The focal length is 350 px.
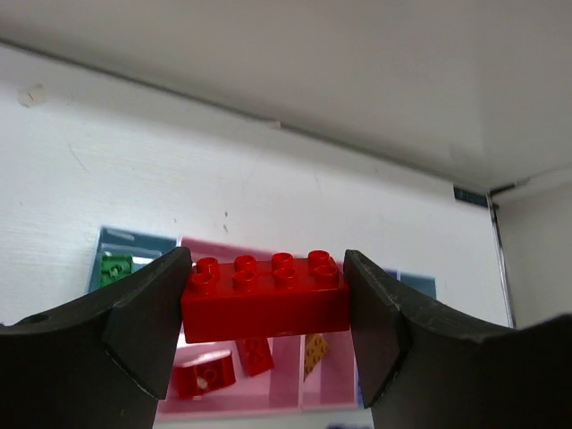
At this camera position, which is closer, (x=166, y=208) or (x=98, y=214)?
(x=98, y=214)

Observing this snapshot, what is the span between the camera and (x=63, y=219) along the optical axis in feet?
1.230

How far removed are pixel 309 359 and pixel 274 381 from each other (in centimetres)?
5.2

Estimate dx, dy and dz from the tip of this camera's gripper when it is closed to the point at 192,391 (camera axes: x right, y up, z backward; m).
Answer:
(-0.082, -0.158, -0.201)

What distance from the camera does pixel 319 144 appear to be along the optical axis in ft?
1.878

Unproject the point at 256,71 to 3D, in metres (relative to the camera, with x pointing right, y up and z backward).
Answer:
(-0.028, 0.186, -0.446)

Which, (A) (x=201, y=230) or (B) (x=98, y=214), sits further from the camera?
(A) (x=201, y=230)

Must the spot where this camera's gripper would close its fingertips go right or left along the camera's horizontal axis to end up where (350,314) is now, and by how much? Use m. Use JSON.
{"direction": "right", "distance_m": 0.032}

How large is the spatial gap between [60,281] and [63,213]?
0.073 meters

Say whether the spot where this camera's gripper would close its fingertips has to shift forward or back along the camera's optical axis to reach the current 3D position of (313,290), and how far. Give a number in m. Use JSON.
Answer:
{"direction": "back", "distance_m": 0.021}

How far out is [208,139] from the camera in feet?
1.578

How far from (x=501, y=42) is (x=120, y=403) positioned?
0.484 m

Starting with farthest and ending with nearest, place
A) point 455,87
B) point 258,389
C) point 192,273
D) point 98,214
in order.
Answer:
point 455,87
point 258,389
point 98,214
point 192,273

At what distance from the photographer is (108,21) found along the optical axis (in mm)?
373

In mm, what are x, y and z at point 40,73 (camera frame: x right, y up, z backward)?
(-276, 167, -402)

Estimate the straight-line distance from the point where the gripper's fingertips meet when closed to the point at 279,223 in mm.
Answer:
350

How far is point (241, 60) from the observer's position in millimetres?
426

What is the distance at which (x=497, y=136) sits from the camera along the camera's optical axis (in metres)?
0.577

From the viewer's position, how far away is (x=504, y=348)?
0.145 ft

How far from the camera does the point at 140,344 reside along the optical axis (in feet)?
0.314

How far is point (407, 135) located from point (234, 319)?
21.15 inches

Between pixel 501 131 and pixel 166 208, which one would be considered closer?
pixel 166 208

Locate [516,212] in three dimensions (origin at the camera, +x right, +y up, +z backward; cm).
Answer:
(54.4, 1.3, -79.8)

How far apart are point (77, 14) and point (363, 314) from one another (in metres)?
0.426

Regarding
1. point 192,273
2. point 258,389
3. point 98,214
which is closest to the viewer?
point 192,273

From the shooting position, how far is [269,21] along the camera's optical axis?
0.371 m

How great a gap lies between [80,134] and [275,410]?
0.373 meters
